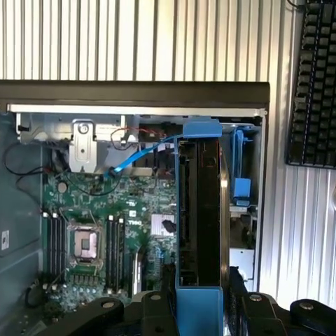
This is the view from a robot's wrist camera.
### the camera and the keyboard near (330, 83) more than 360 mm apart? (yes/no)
yes

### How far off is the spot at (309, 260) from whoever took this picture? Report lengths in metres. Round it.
around 0.53 m

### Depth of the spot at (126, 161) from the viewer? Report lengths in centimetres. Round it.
around 43 cm

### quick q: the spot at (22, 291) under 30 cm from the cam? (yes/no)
no

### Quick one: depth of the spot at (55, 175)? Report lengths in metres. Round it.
around 0.56 m

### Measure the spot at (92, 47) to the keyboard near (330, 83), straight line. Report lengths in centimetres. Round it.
around 46 cm

